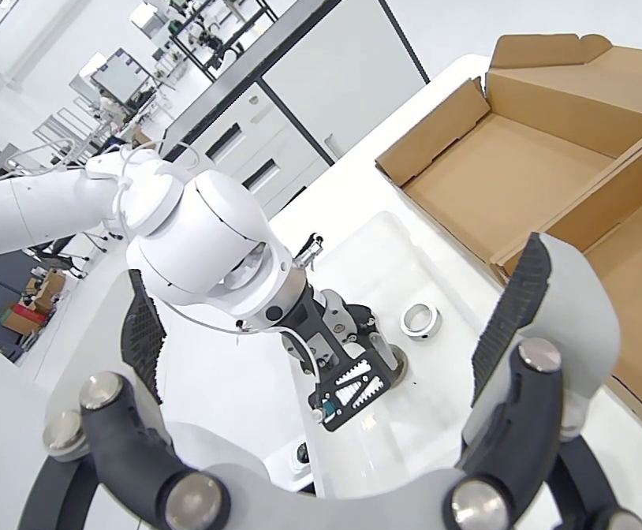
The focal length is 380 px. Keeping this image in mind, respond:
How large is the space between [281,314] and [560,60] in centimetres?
64.6

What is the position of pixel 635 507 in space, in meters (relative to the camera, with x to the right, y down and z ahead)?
(0.229, 0.179, 0.256)

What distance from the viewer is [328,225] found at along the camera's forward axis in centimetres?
74.0

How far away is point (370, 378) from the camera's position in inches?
11.68

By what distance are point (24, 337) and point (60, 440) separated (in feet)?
17.09

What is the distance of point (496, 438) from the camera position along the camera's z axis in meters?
0.07

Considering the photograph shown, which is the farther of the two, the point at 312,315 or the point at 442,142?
the point at 442,142

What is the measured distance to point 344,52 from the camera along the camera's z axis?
0.94 m

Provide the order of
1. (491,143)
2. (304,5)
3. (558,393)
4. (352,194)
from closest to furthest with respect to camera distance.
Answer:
(558,393) < (491,143) < (352,194) < (304,5)

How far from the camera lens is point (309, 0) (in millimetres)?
994

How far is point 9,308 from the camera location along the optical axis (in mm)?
4006

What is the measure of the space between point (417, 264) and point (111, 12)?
239.46 inches

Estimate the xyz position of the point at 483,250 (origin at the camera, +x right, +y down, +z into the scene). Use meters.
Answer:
(0.199, -0.017, 0.467)

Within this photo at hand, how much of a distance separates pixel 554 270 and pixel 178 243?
0.27 m

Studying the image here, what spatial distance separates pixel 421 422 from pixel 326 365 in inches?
5.90

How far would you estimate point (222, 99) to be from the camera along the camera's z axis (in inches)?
37.64

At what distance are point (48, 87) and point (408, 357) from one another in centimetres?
649.6

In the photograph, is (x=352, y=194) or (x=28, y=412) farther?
(x=352, y=194)

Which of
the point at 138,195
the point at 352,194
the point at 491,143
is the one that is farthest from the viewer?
the point at 352,194

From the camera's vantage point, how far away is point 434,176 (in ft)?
1.99

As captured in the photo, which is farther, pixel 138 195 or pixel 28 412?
pixel 28 412

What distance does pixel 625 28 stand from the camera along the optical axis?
1.44m

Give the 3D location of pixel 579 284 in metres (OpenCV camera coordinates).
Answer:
(0.056, 0.005, 0.079)
